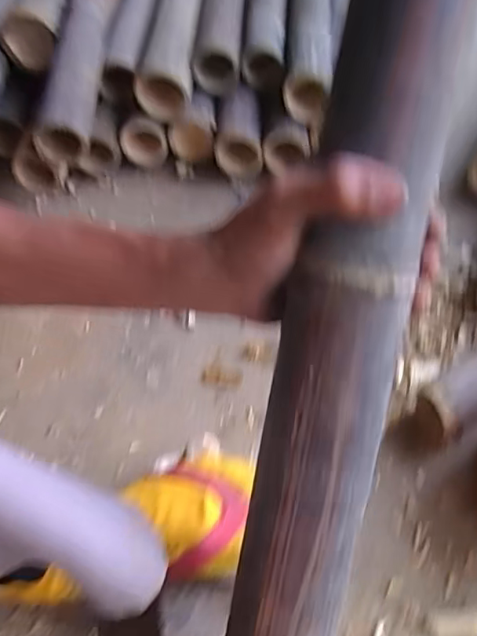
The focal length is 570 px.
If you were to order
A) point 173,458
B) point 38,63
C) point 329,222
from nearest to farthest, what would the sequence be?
point 329,222 < point 173,458 < point 38,63

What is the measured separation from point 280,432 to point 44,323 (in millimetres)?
433

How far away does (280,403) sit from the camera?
0.937ft

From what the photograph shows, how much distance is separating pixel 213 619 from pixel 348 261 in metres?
0.301

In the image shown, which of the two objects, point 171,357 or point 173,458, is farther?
point 171,357

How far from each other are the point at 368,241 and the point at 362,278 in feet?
0.055

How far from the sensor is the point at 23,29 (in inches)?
30.72

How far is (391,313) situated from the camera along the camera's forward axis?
9.98 inches

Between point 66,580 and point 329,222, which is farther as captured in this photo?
point 66,580

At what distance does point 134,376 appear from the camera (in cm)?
60.6

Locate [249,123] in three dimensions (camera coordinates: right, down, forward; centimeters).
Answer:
(1.6, -23.8, 71.8)

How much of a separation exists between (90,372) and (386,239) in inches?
17.17

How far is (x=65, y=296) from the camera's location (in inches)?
12.57

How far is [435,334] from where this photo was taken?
580 mm

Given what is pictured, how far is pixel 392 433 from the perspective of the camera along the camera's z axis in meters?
0.523

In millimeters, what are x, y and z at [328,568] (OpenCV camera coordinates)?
(45, 124, 272)

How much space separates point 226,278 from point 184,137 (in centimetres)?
53.5

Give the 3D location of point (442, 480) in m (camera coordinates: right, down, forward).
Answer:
(0.188, 0.149, 0.496)

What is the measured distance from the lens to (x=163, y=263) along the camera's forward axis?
29.0 cm

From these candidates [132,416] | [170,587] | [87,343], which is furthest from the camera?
[87,343]

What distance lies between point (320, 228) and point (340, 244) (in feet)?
0.038

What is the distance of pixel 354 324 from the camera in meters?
0.253

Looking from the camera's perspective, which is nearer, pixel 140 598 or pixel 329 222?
pixel 329 222
